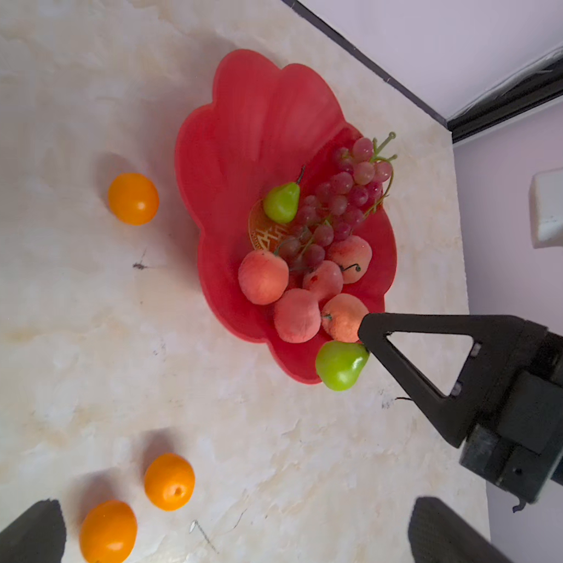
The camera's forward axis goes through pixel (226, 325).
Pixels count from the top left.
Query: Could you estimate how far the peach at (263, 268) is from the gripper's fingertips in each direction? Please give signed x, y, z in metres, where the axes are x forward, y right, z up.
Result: (0.190, 0.024, 0.084)
